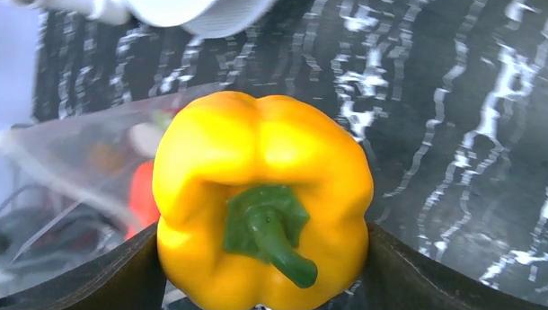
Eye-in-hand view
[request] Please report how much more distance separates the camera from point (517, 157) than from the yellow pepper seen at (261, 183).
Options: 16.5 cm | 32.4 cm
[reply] 16.5 cm
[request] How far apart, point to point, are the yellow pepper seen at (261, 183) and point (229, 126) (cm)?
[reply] 1.9 cm
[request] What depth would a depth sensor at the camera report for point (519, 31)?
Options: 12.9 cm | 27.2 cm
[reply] 27.2 cm
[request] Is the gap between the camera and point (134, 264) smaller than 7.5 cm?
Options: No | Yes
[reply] No
